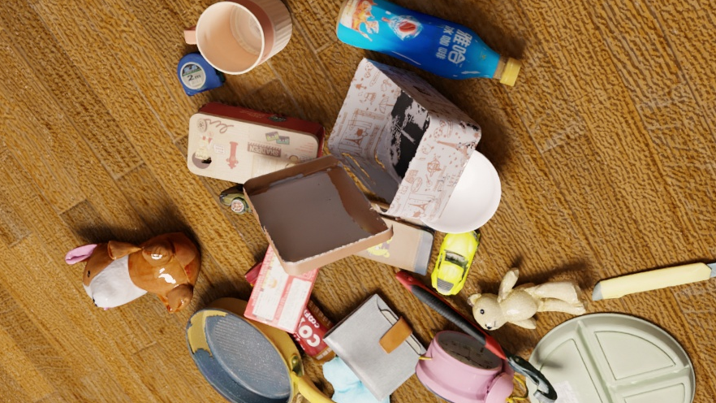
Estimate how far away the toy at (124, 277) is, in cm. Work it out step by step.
Endpoints: (66, 262), (196, 245)
Physical size ≈ 19.3 cm
Size in the image = √((196 − 66)² + (262 − 245)²) = 131 px
Focal length ≈ 740 px
Depth = focal length × physical size ÷ size in the image = 740 × 19.3 ÷ 131 = 109.0 cm
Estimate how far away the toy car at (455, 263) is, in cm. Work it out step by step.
Endpoints: (471, 231), (446, 296)
Physical size ≈ 9.4 cm
Size in the image = √((471 − 446)² + (296 − 231)²) = 70 px
Depth = focal length × physical size ÷ size in the image = 740 × 9.4 ÷ 70 = 99.4 cm
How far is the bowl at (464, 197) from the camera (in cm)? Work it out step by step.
Endpoints: (488, 159), (440, 231)
Physical size ≈ 11.0 cm
Size in the image = √((488 − 440)² + (231 − 159)²) = 87 px
Depth = focal length × physical size ÷ size in the image = 740 × 11.0 ÷ 87 = 93.6 cm
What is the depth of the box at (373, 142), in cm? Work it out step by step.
Endpoints: (447, 98), (284, 272)
Physical size ≈ 27.9 cm
Size in the image = √((447 − 284)² + (272 − 98)²) = 238 px
Depth = focal length × physical size ÷ size in the image = 740 × 27.9 ÷ 238 = 86.7 cm
